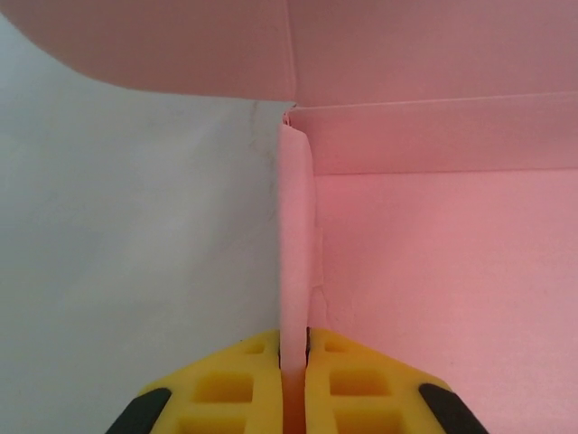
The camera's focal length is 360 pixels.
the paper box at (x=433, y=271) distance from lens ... 12 cm
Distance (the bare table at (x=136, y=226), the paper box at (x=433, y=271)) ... 10 cm
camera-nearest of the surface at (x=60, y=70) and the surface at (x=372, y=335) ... the surface at (x=372, y=335)
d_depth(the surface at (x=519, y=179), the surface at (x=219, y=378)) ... 5 cm
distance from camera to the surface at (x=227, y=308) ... 11 cm
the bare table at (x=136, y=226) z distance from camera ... 12 cm
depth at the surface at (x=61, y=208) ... 13 cm
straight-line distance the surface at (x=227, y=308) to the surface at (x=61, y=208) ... 7 cm
